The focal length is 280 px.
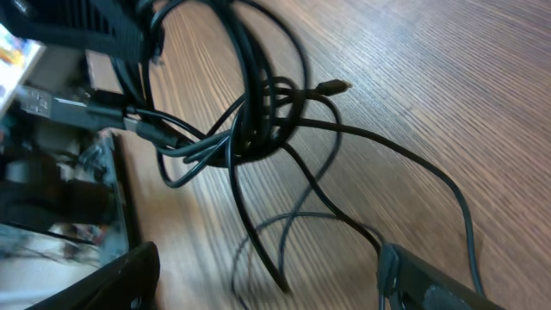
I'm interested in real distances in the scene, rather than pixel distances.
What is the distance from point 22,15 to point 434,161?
10.45 inches

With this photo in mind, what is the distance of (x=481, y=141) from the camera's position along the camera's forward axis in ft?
0.67

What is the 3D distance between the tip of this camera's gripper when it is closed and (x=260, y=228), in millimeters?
200

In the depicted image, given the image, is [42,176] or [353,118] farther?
[42,176]

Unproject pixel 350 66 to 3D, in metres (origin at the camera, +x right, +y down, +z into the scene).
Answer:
(0.079, -0.089, 0.282)

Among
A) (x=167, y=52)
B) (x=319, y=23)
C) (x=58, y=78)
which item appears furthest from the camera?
(x=58, y=78)

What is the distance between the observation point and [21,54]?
1.60 m

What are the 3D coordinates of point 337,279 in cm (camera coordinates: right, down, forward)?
(5.4, 10.5, 23.4)

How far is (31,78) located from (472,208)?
93.20 inches

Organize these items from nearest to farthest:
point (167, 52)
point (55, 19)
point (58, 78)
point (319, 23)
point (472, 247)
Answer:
point (55, 19)
point (472, 247)
point (319, 23)
point (167, 52)
point (58, 78)

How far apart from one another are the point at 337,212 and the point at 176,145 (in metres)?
0.16

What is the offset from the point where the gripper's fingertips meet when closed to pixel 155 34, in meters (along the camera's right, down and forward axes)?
(-0.050, -0.086, 0.023)

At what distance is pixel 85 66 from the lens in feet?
6.33

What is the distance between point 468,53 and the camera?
0.22 meters

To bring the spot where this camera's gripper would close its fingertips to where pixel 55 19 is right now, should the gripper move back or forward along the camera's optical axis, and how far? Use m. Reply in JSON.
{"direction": "forward", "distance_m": 0.030}

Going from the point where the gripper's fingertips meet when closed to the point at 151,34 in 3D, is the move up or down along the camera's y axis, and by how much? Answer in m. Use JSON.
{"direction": "up", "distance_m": 0.085}

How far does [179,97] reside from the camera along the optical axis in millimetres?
439

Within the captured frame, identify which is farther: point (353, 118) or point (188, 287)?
point (188, 287)

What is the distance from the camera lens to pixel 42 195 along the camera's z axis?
330 mm

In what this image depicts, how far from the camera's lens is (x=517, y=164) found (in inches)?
7.42

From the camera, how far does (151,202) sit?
0.41 meters

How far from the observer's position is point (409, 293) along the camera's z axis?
0.255 ft

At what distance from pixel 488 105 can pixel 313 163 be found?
5.77 inches

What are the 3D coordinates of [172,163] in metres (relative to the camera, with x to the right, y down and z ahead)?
(-0.144, 0.013, 0.402)

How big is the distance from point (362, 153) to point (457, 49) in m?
0.12

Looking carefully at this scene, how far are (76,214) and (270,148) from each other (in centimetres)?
36.5

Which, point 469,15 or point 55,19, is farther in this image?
point 469,15
